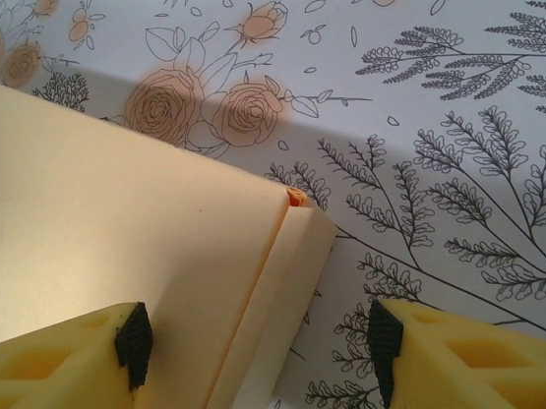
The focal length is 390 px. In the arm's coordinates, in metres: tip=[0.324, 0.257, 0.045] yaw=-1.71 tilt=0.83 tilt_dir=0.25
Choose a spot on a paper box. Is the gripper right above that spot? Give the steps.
Paper box: at (72, 214)
Going straight down, the gripper lands at: (260, 319)
Error right in the picture ~ -0.056 m
Error up in the picture ~ 0.030 m
Picture right, in the arm's axes = (cos(yaw), sin(yaw)) = (cos(-1.71), sin(-1.71)) = (-0.139, -0.990)
Picture up, in the arm's axes = (-sin(yaw), cos(yaw)) = (0.990, -0.139)
Move = error right * picture right + error up * picture up = -0.056 * (-0.139, -0.990) + 0.030 * (0.990, -0.139) = (0.037, 0.051) m
Goal = tip + move = (0.324, 0.257) + (0.037, 0.051) = (0.361, 0.308) m
Distance to move = sqrt(0.037**2 + 0.051**2) = 0.063 m
Lined up (within 0.02 m)? 0.063 >= 0.02, so no
